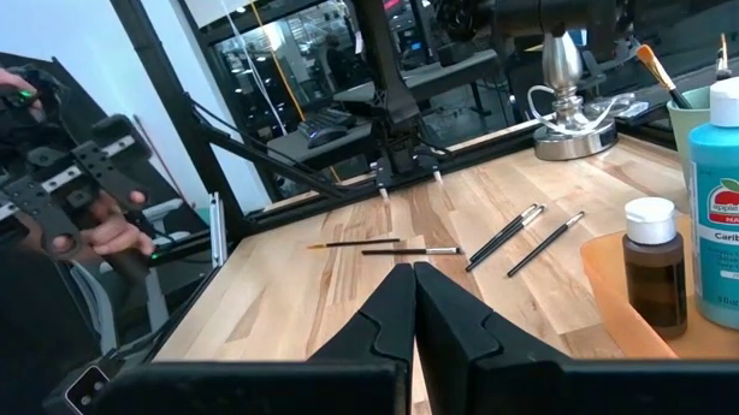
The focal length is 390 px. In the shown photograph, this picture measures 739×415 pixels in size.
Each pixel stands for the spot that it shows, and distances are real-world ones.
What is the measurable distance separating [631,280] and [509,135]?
1.838 feet

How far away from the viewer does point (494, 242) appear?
1.514ft

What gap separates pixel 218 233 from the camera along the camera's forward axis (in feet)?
2.406

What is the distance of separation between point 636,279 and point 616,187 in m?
0.277

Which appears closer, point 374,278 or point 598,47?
point 598,47

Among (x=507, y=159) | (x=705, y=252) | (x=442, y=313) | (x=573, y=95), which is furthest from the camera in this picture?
(x=507, y=159)

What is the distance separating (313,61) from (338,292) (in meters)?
3.498

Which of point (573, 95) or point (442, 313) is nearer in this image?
point (442, 313)

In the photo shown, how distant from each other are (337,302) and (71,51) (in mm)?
3653

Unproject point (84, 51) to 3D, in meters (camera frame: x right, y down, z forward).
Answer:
(-2.191, -1.204, 3.052)

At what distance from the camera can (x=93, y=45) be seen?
10.011 ft

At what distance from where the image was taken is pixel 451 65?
1.249 metres

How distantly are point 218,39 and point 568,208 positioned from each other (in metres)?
3.974

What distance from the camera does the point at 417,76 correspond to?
1.269 m

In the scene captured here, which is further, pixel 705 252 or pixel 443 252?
pixel 443 252

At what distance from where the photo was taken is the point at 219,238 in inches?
28.74

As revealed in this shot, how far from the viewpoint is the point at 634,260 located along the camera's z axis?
0.823ft

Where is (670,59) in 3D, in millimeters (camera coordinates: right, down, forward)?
(2597, -1275, 3260)

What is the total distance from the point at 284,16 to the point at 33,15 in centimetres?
186.6

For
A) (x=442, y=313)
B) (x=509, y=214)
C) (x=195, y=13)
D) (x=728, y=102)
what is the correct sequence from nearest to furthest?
1. (x=442, y=313)
2. (x=728, y=102)
3. (x=509, y=214)
4. (x=195, y=13)

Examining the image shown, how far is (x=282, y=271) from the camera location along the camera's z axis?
597 millimetres

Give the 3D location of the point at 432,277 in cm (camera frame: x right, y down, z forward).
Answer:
(1.5, 1.7, 9.3)

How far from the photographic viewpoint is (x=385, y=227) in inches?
24.10
